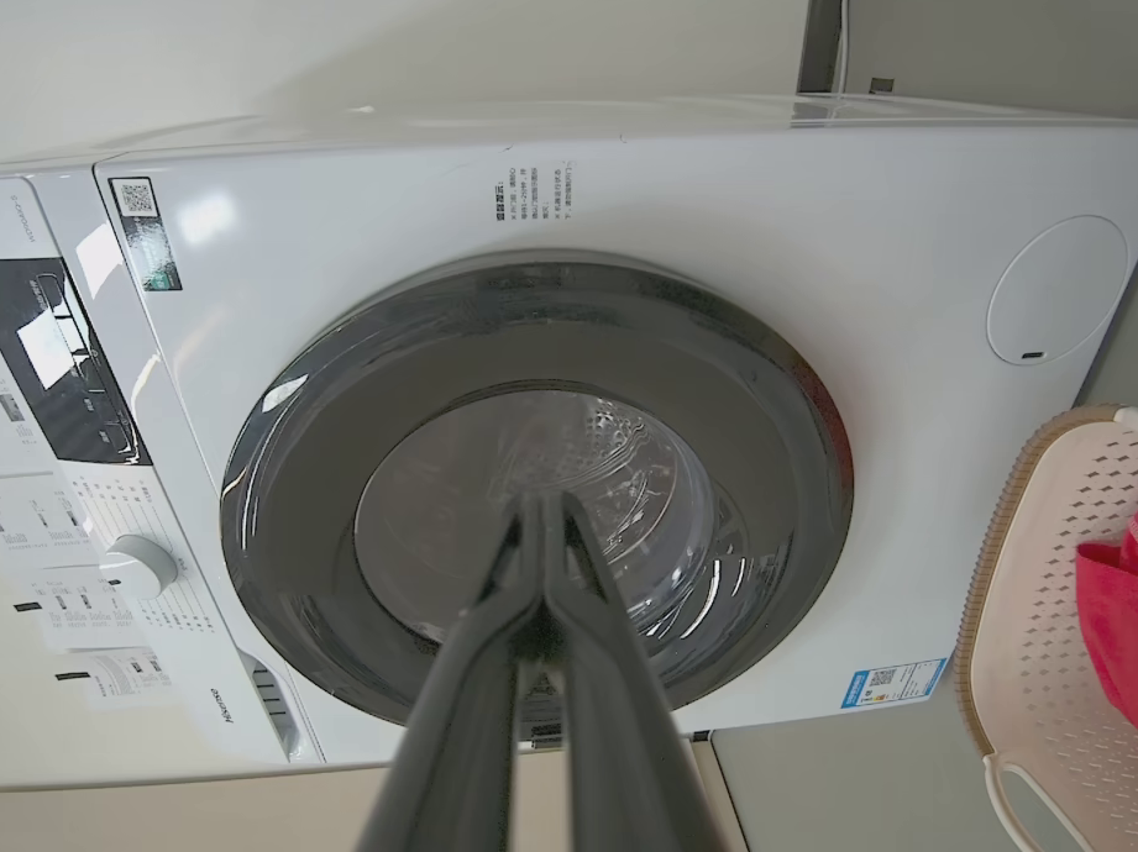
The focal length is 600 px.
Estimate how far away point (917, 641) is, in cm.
58.9
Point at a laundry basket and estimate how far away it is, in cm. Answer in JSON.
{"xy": [1106, 455], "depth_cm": 35.5}
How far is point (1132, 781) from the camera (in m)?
0.396
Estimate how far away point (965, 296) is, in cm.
39.3
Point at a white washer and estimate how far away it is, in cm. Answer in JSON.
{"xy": [803, 279], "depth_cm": 37.9}
